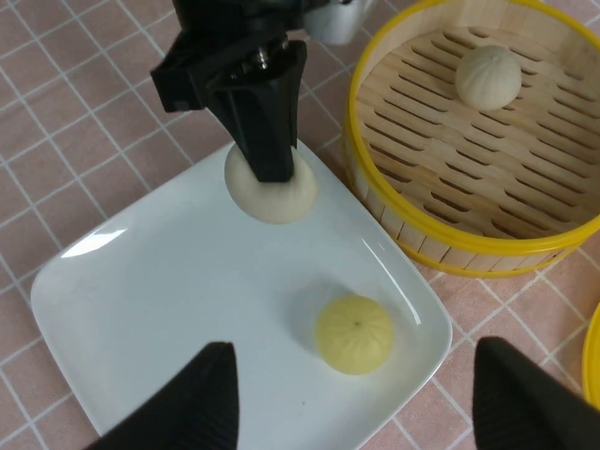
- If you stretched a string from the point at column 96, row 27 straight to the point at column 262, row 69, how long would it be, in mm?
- I'd say 310 millimeters.
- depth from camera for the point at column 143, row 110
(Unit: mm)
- Roughly 504 millimeters from the viewpoint.
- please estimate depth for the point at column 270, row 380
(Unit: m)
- Its depth is about 0.408 meters.
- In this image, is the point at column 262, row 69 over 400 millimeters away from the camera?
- no
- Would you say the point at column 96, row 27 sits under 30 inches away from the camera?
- yes
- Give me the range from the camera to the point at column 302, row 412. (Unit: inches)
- It's about 15.7 inches away.
